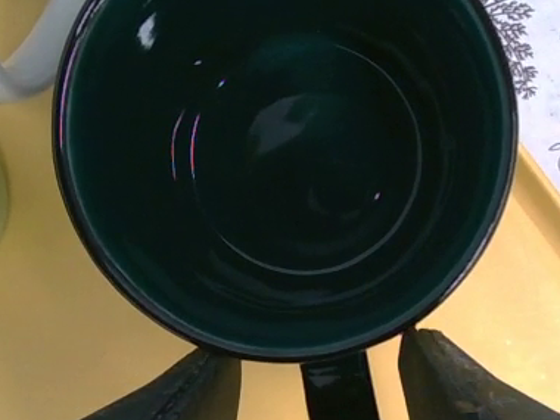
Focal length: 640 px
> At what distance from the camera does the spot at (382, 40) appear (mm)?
144
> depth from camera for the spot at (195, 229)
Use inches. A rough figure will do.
6
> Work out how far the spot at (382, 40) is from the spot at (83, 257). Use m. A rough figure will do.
0.12
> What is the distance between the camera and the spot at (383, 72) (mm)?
150
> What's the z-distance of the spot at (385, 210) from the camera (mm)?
153
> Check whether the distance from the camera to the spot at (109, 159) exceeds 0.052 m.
Yes
